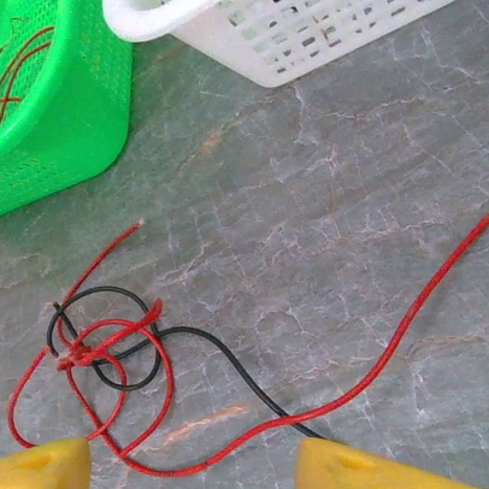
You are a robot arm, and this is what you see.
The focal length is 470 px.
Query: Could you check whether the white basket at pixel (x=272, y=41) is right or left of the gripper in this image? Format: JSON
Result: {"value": "right"}
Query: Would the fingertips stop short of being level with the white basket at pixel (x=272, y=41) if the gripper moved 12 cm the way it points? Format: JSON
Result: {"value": true}
